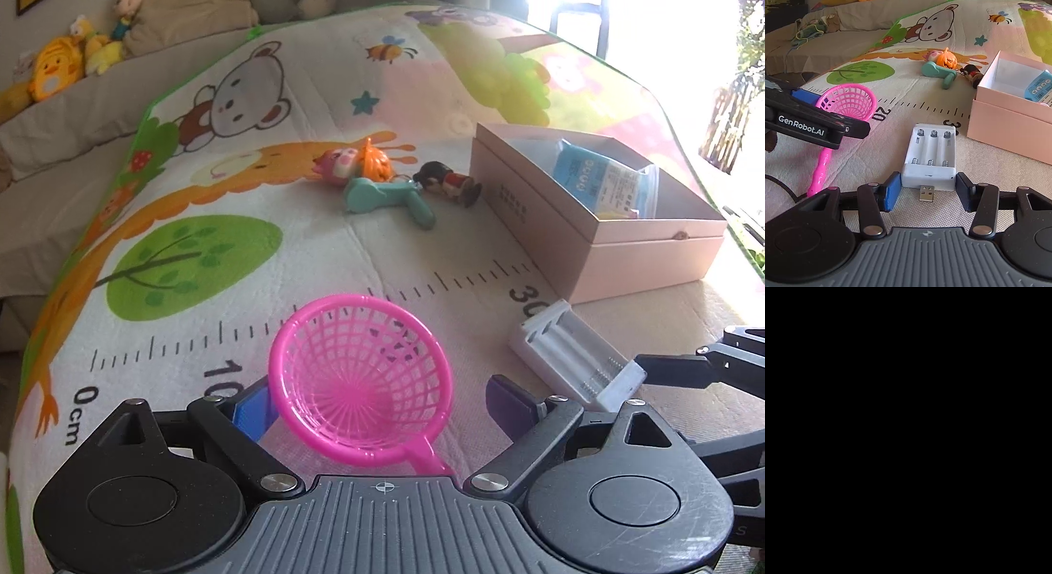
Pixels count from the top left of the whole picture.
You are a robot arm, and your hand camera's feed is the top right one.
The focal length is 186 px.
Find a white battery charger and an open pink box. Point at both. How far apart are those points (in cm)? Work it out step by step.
White battery charger: pixel (930, 155), depth ≈ 15.5 cm
Open pink box: pixel (1037, 138), depth ≈ 17.1 cm
Gap across the image ≈ 11.4 cm
Depth gap = 17.1 − 15.5 = 1.6 cm
Distance = √(gap across the image² + depth gap²) = √(11.4² + 1.6²) = 11.5 cm
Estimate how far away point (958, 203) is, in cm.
15.2
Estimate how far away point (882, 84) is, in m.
0.330
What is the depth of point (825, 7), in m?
1.375
